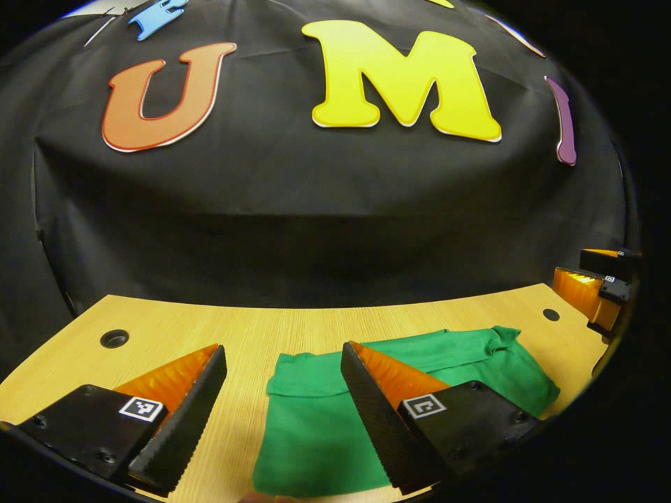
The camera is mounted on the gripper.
(1) Tell me: the black cloth wall at column 296, row 230 or the wooden table at column 268, row 328, which is nearer the camera? Answer in a sentence.
Solution: In this photo, of the black cloth wall at column 296, row 230 and the wooden table at column 268, row 328, the one closer to the camera is the wooden table.
(2) Which one is less deep in the scene, pixel column 210, row 226 or pixel column 363, row 241? Answer in a sentence.
Solution: Of pixel column 210, row 226 and pixel column 363, row 241, the one in front from the camera's view is pixel column 210, row 226.
(3) Need the farther of pixel column 288, row 175 and pixel column 319, row 285 from the camera. Answer in a sentence.
Solution: When pixel column 288, row 175 and pixel column 319, row 285 are compared by camera distance, the farther is pixel column 319, row 285.
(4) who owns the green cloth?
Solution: can't tell from the photo
(5) What distance is pixel column 467, row 220 from the camera at, in millimeters? Answer in a sentence.
Solution: The camera is separated from pixel column 467, row 220 by 446 mm.
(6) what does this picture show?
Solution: a gripper with black and orange fingers is over a light wooden table with a green cloth on it, in front of a black backdrop with colorful letters.
